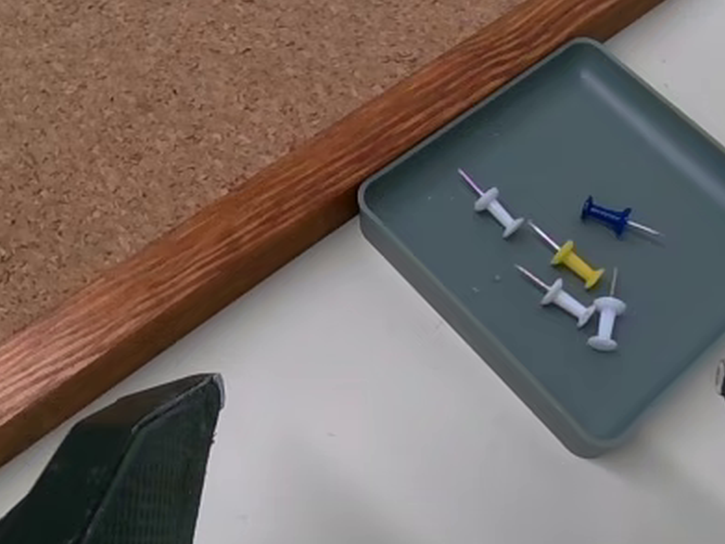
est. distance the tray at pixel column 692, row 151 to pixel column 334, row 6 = 11.1 centimeters
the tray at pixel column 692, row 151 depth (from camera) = 20.4 centimeters
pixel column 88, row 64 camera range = 20.5 centimeters
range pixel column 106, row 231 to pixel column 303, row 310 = 5.1 centimeters
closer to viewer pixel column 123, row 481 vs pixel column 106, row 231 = pixel column 123, row 481
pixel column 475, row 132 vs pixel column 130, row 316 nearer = pixel column 130, row 316
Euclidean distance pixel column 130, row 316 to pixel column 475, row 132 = 10.3 centimeters
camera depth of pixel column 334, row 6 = 21.9 centimeters
